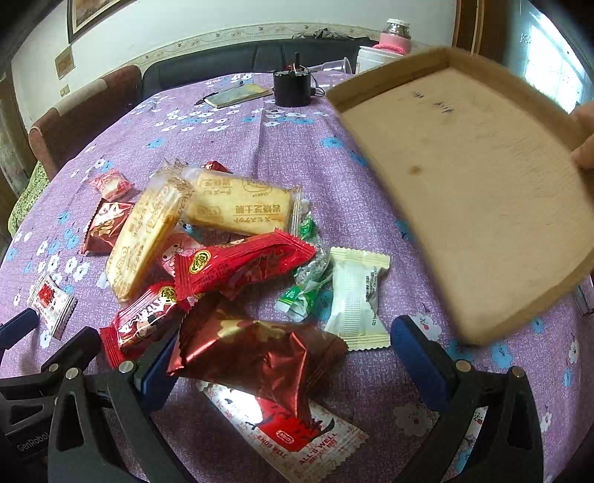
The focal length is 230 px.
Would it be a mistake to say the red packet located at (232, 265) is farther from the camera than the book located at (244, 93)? Yes.
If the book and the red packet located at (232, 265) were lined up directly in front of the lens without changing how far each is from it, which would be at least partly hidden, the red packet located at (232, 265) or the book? The book.
